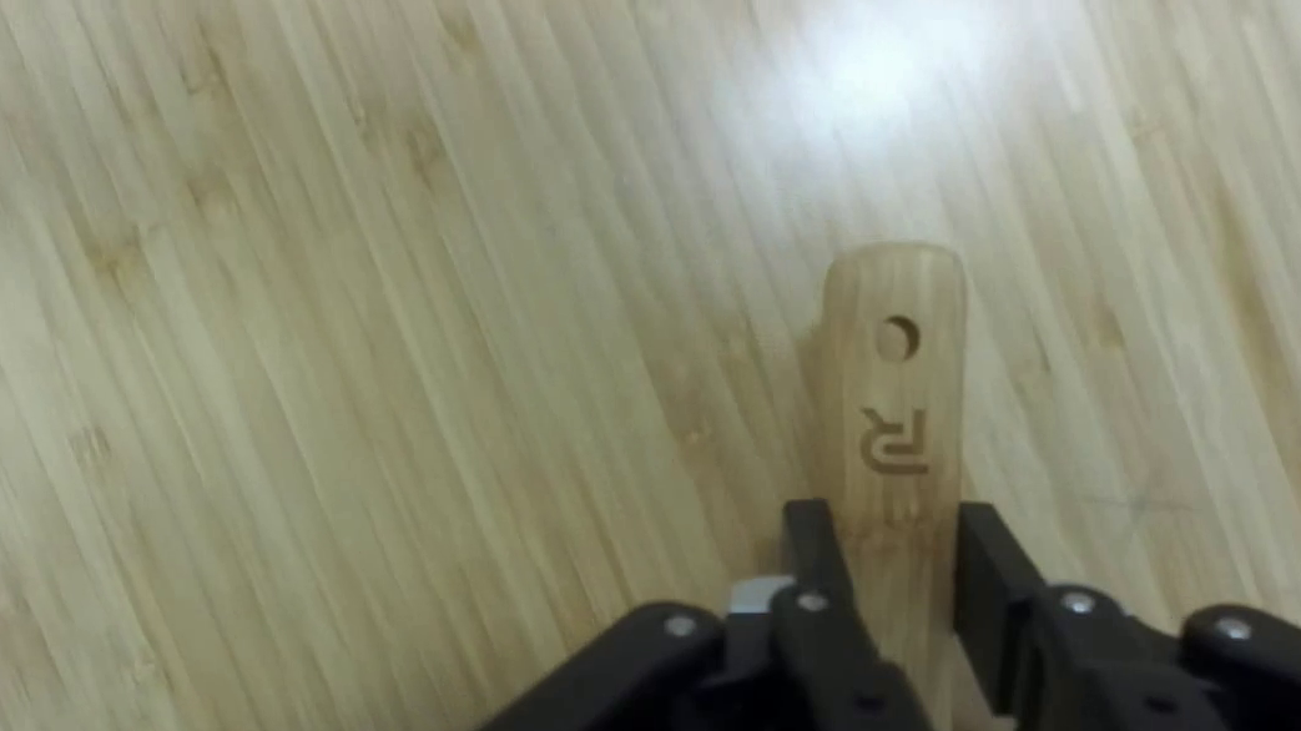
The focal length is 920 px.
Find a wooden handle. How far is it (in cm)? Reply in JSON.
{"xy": [891, 341], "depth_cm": 16.7}
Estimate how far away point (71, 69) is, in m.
0.197
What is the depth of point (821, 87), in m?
0.191
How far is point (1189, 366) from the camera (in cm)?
19.1
